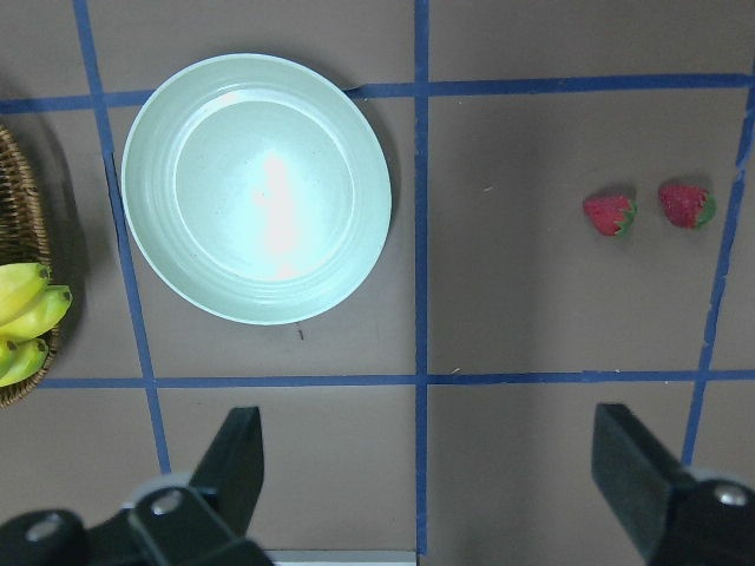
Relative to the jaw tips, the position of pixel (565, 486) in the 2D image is lower.
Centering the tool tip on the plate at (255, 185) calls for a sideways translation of 11.7 cm to the left.
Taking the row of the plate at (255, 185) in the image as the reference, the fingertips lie below it.
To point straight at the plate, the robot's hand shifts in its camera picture up.
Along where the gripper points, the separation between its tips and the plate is 27.2 cm.
